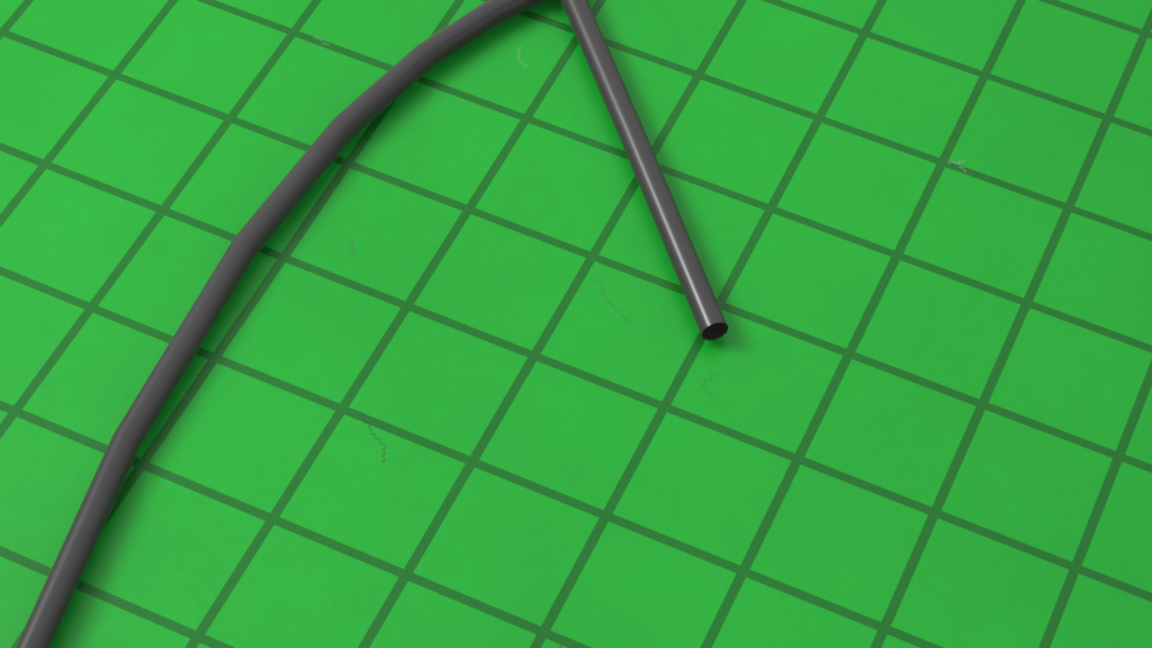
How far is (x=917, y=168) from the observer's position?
49.9cm

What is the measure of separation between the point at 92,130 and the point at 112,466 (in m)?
0.085

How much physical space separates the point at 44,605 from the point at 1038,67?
232 millimetres

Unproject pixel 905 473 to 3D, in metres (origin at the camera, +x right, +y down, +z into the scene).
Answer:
(0.060, 0.027, 0.455)

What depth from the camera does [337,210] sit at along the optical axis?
1.597 feet

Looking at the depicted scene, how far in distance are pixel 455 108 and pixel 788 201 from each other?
0.070 meters

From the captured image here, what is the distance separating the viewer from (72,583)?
0.429 metres

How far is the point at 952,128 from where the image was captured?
50.6cm

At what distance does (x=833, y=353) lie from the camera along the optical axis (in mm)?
471

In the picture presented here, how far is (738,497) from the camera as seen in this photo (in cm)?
45.0

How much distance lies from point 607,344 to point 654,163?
4.2 cm

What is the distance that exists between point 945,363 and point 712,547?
0.062 meters

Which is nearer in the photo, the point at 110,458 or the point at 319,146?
the point at 110,458

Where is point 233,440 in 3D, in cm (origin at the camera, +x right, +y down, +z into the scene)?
(-6.2, 2.1, 45.3)

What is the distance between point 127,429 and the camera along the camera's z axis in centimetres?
44.7

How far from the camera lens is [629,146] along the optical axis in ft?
1.621

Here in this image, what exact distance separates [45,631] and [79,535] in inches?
0.76

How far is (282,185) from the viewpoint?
19.02 inches

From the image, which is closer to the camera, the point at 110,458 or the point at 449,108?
the point at 110,458

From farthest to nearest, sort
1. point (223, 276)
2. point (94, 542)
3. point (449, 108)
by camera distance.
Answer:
point (449, 108), point (223, 276), point (94, 542)

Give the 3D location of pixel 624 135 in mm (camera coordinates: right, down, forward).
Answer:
(10, -38, 496)

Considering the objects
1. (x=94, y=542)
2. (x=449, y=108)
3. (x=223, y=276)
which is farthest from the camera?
(x=449, y=108)
